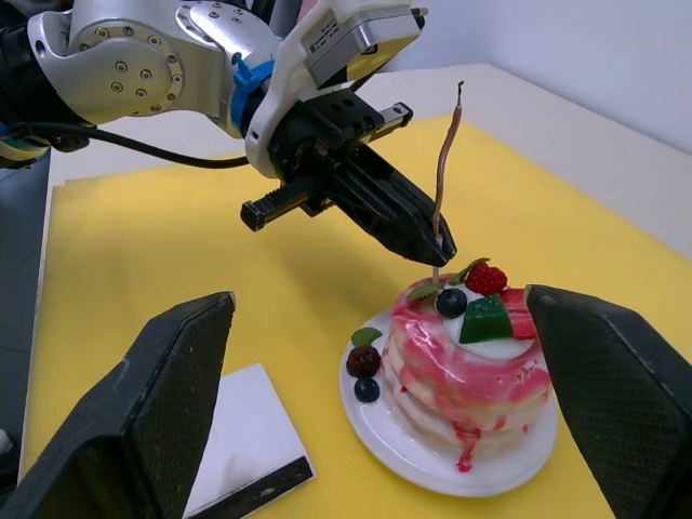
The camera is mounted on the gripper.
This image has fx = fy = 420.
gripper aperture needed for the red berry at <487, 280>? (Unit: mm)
About 18 mm
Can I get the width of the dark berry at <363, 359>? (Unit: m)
About 0.02 m
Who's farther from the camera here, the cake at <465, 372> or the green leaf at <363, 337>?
The green leaf
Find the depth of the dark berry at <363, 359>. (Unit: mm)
About 244 mm
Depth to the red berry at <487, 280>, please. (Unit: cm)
About 21 cm
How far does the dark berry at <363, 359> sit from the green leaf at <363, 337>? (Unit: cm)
About 2 cm
